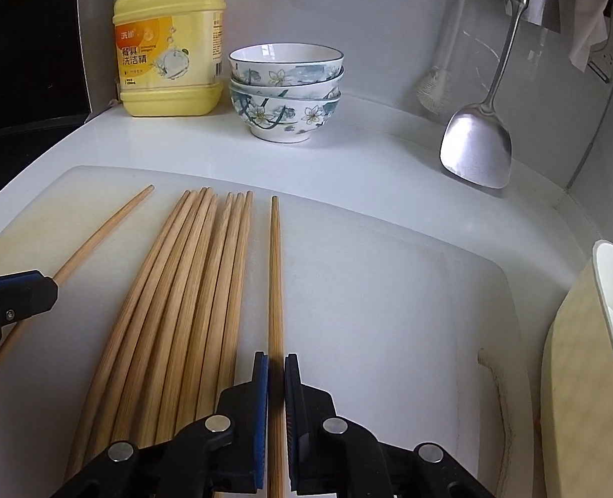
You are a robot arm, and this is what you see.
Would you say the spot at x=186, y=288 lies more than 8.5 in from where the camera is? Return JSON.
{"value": false}

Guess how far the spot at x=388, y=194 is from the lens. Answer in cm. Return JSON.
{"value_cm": 27.2}

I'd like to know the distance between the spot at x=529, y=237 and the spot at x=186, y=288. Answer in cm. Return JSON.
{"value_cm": 35.1}

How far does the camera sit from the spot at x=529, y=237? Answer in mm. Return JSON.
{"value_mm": 286}

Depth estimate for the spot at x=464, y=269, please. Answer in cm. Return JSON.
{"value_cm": 19.8}

